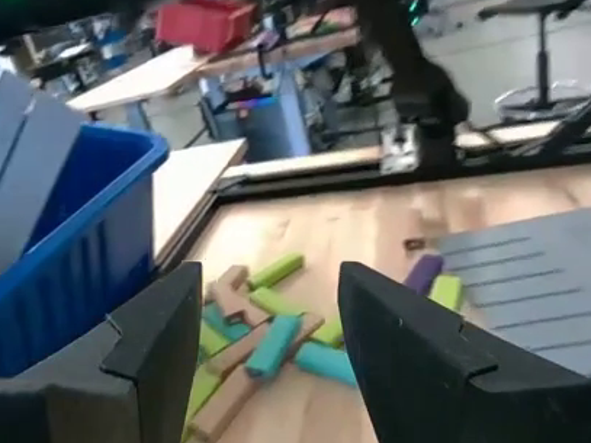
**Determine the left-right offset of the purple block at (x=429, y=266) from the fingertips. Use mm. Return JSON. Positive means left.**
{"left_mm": -197}

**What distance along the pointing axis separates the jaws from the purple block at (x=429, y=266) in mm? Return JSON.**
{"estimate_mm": 345}

